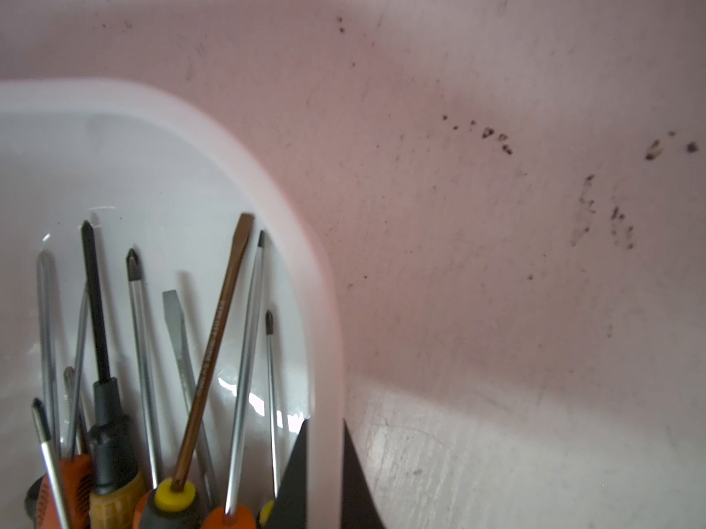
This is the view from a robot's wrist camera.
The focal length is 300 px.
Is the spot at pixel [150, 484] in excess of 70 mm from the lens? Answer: Yes.
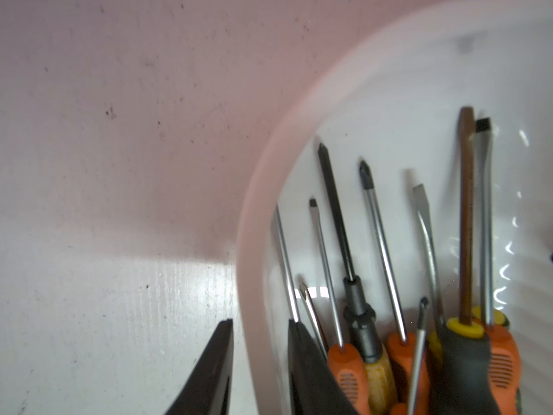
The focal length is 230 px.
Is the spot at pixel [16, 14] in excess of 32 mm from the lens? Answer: Yes.
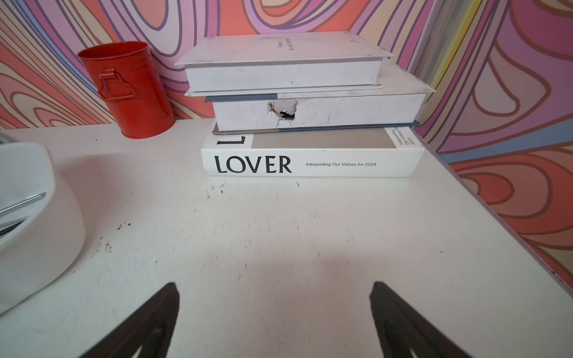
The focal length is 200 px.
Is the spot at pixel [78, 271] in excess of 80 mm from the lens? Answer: Yes.
